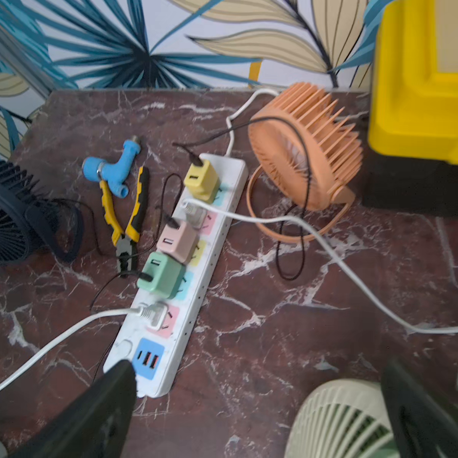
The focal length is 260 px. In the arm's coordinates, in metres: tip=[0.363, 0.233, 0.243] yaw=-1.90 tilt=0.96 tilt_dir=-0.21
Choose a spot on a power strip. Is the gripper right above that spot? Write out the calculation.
Power strip: pixel (204, 278)
Going straight down, the gripper lands at: (292, 372)
Gap right in the image ≈ -0.105 m
Gap up in the image ≈ 0.098 m
Image right, in the arm's axes = (cos(yaw), sin(yaw)) = (cos(-1.90), sin(-1.90)) = (-0.323, -0.946)
Image up, in the arm's axes = (-sin(yaw), cos(yaw)) = (0.946, -0.323)
Move = gap right · image right + gap up · image up = -0.105 · (-0.323, -0.946) + 0.098 · (0.946, -0.323) = (0.127, 0.068) m
Target = tip + move = (0.363, 0.233) + (0.127, 0.068) = (0.490, 0.301) m
Distance to move = √(0.127² + 0.068²) = 0.144 m
Lined up (within 0.02 m)? 0.144 ≥ 0.02, so no
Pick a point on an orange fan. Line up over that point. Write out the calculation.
Orange fan: pixel (303, 147)
Going straight down, the gripper lands at: (292, 372)
Gap right in the image ≈ 0.027 m
Gap up in the image ≈ 0.175 m
Image right, in the arm's axes = (cos(yaw), sin(yaw)) = (cos(-1.90), sin(-1.90)) = (-0.323, -0.946)
Image up, in the arm's axes = (-sin(yaw), cos(yaw)) = (0.946, -0.323)
Move = gap right · image right + gap up · image up = 0.027 · (-0.323, -0.946) + 0.175 · (0.946, -0.323) = (0.157, -0.082) m
Target = tip + move = (0.363, 0.233) + (0.157, -0.082) = (0.520, 0.151) m
Distance to move = √(0.157² + (-0.082)²) = 0.177 m
Lined up to begin with (within 0.02 m)? 0.177 ≥ 0.02, so no
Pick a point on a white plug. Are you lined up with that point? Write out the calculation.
White plug: pixel (152, 314)
Going straight down, the gripper lands at: (292, 372)
Gap right in the image ≈ -0.153 m
Gap up in the image ≈ 0.053 m
Image right, in the arm's axes = (cos(yaw), sin(yaw)) = (cos(-1.90), sin(-1.90)) = (-0.323, -0.946)
Image up, in the arm's axes = (-sin(yaw), cos(yaw)) = (0.946, -0.323)
Move = gap right · image right + gap up · image up = -0.153 · (-0.323, -0.946) + 0.053 · (0.946, -0.323) = (0.100, 0.128) m
Target = tip + move = (0.363, 0.233) + (0.100, 0.128) = (0.463, 0.361) m
Distance to move = √(0.100² + 0.128²) = 0.162 m
Lined up (within 0.02 m)? 0.162 ≥ 0.02, so no
